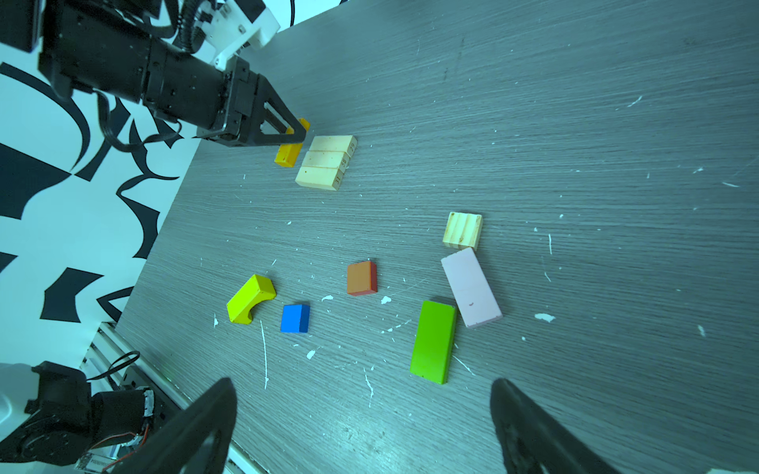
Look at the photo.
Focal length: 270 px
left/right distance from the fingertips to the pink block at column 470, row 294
Approximately 3.6 inches right.
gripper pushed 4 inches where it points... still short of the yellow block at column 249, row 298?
yes
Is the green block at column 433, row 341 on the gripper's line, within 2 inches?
no
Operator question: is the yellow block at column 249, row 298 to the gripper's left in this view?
yes
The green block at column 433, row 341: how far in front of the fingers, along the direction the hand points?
About 4.0 inches.
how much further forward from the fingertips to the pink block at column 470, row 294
I'd say 4.6 inches.
